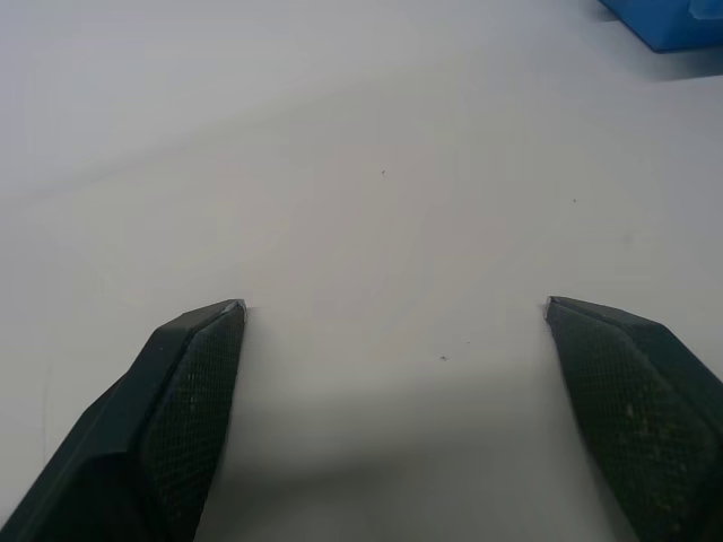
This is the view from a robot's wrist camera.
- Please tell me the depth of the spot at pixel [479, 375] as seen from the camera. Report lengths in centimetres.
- 9.5 cm
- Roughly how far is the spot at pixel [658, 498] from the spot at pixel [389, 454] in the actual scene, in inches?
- 1.7 in
